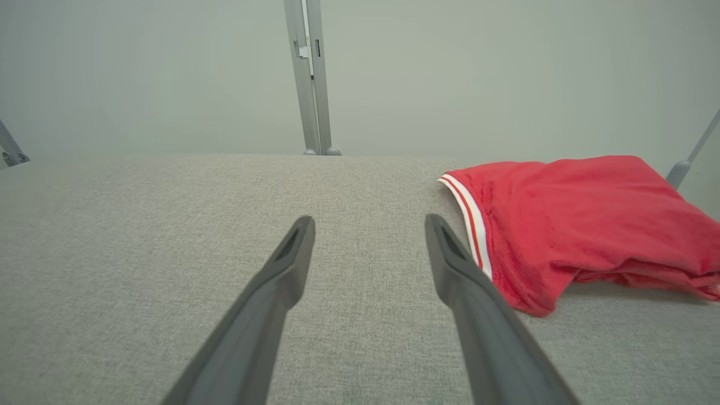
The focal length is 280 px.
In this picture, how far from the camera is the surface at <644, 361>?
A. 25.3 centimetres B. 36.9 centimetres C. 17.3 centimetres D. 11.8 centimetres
C
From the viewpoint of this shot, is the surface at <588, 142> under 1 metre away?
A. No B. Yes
B
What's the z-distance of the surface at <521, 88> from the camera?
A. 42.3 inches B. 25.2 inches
B
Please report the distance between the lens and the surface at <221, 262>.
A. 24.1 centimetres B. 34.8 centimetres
A
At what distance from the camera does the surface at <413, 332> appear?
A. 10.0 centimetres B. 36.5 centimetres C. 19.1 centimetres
C
